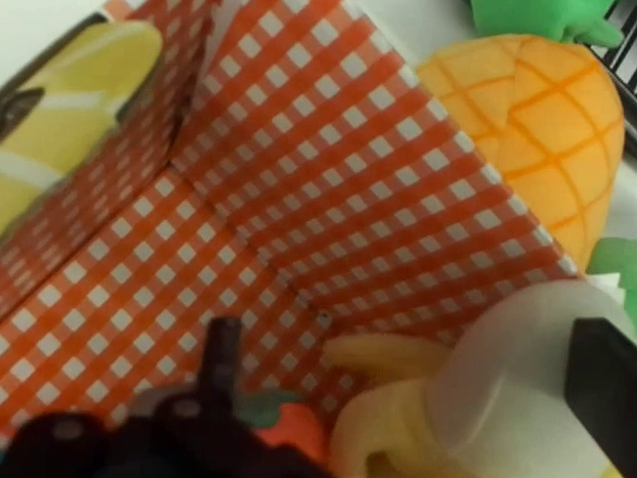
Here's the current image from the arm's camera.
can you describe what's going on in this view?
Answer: a dark gripper is reaching over an open box with a red and white checkered pattern, with a few soft-looking yellow, white and red things near the bottom. an orange pineapple-like toy and some green items sit outside the box on a white surface, and a yellow-green object is at the left.
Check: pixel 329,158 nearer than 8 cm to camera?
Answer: Nope.
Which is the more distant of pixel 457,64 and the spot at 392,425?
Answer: Pixel 457,64.
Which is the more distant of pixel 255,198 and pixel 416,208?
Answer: Pixel 255,198.
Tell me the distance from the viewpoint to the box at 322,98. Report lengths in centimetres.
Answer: About 18.6 cm.
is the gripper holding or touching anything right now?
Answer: it seems to have a pale white and yellow soft-looking object at its jaws, though it's hard to tell how firmly it's held.
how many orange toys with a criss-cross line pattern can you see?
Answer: there's just one, near the top right.
